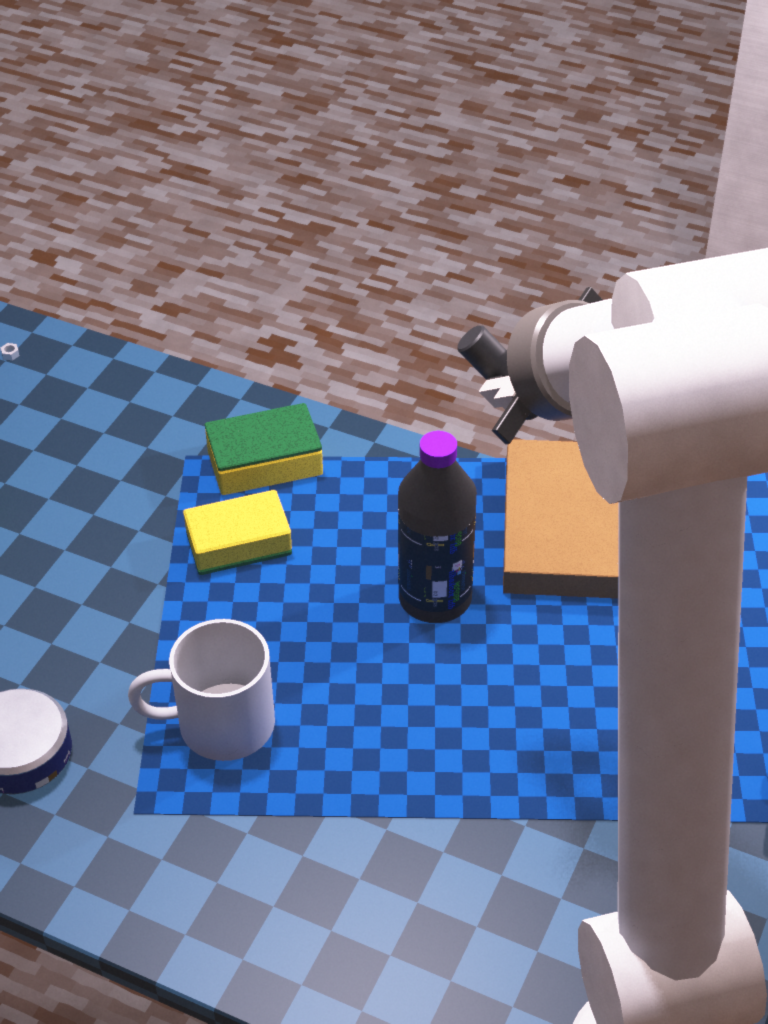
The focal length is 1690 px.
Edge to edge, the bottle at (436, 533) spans 6 cm.
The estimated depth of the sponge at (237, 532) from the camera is 150 cm.
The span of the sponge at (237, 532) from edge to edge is 6 cm.
